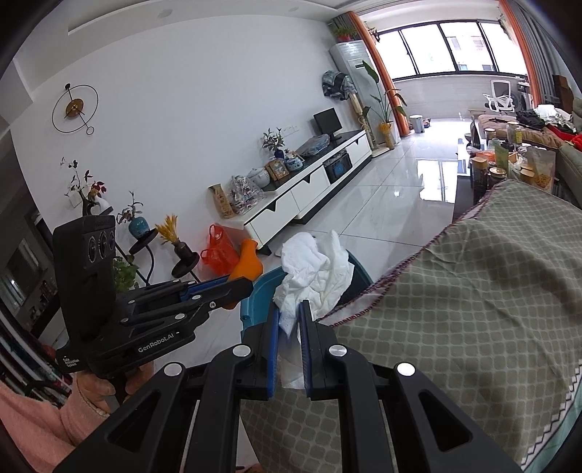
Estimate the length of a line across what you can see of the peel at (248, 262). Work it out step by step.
True span ≈ 2.3 cm
Edges: (239, 259), (263, 268)
Span in pixels = √((263 - 239)² + (268 - 259)²) = 26 px
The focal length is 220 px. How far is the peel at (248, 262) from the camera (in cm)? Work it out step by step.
Depth = focal length · true span / span in pixels = 220 · 2.3 / 26 = 19.5 cm
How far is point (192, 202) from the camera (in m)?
1.538
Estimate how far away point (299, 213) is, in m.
1.822
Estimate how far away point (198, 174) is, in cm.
152.9
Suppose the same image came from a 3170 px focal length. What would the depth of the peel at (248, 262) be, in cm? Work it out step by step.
Depth = focal length · true span / span in pixels = 3170 · 2.3 / 26 = 280.4 cm
